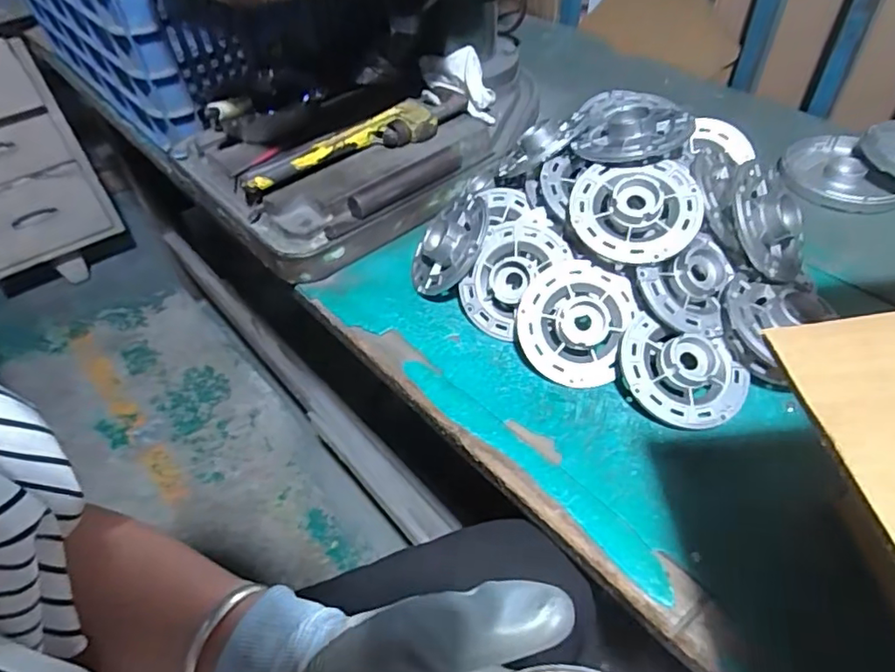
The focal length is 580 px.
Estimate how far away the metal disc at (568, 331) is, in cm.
51.9
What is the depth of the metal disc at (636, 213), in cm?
50.7
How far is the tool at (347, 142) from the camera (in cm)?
66.0
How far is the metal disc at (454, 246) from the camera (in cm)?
59.0
